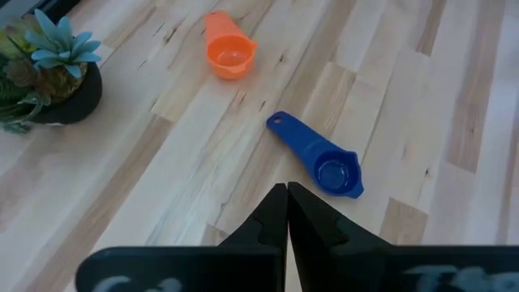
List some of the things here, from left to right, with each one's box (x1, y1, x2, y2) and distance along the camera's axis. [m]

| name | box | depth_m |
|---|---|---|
| potted succulent plant | [0, 10, 102, 133] | 0.240 |
| orange measuring scoop | [204, 11, 257, 79] | 0.346 |
| blue measuring scoop | [267, 111, 364, 199] | 0.299 |

